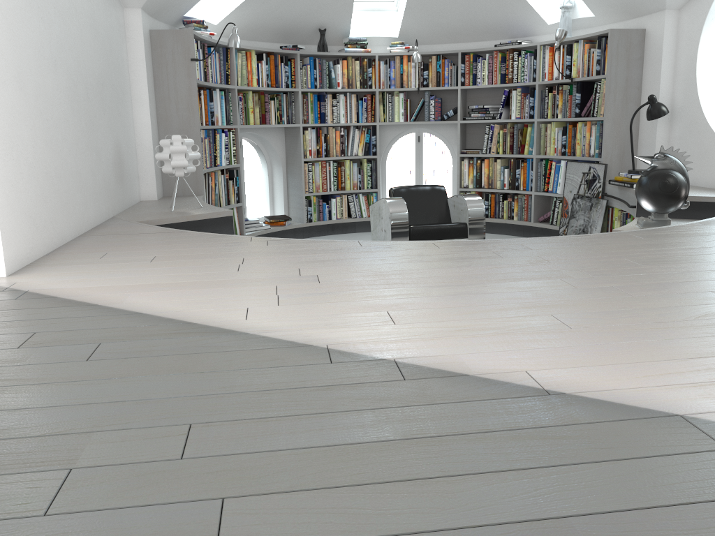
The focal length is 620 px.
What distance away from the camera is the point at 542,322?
177cm

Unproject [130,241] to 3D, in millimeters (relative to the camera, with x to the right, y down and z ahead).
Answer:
(-1171, -39, 3188)

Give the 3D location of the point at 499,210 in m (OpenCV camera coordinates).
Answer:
(1.62, -0.45, 7.08)

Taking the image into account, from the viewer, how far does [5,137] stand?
2.53 m

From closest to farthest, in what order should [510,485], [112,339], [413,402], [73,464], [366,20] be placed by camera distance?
1. [510,485]
2. [73,464]
3. [413,402]
4. [112,339]
5. [366,20]

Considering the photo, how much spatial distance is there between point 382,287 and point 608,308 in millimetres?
739

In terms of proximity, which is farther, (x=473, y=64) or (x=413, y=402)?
(x=473, y=64)

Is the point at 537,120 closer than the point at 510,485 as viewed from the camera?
No

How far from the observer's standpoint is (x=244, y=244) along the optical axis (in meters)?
3.05

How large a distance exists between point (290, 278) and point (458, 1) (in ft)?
17.2

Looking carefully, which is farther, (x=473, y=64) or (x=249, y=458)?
(x=473, y=64)

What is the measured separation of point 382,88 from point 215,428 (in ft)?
20.7

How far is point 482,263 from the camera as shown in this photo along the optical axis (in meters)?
2.53

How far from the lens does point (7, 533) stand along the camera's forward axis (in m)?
0.89

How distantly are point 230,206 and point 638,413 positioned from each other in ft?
17.2

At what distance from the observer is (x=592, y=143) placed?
236 inches

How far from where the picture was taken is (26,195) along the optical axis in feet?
8.89

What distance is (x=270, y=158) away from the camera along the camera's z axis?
7.20m

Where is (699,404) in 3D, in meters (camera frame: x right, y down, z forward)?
(0.69, 0.31, 1.24)

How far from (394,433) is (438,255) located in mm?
1612

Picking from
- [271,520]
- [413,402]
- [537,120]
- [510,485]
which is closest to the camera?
[271,520]

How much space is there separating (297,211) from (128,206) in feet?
8.97

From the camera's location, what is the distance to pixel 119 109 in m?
4.43
